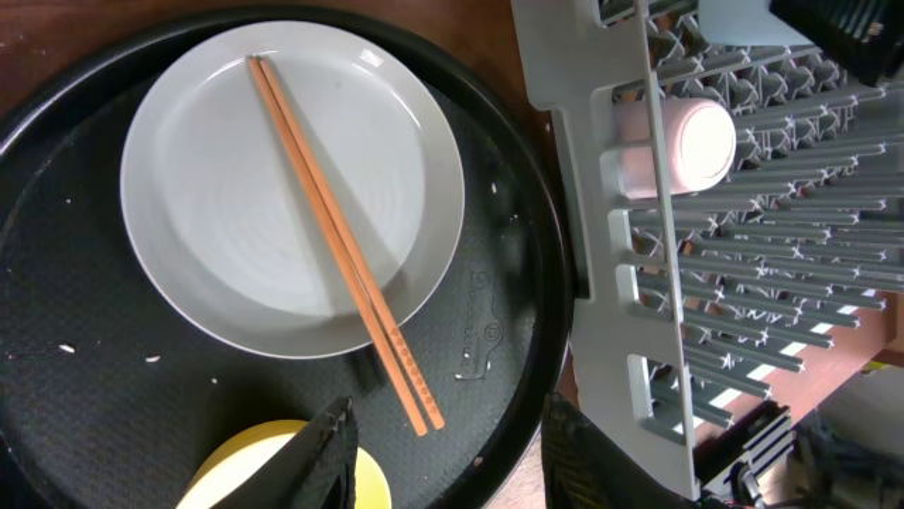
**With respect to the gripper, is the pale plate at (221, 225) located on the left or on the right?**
left

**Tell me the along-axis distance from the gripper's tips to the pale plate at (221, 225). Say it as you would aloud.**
sixteen centimetres

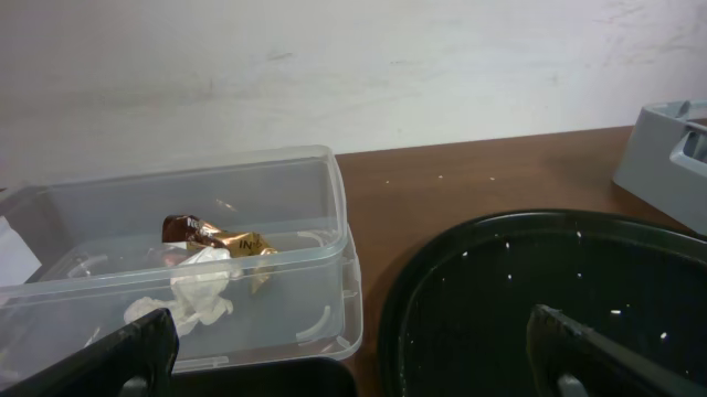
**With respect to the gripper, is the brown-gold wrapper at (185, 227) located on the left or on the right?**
left

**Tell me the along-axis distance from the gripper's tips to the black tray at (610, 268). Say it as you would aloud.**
twenty-one centimetres

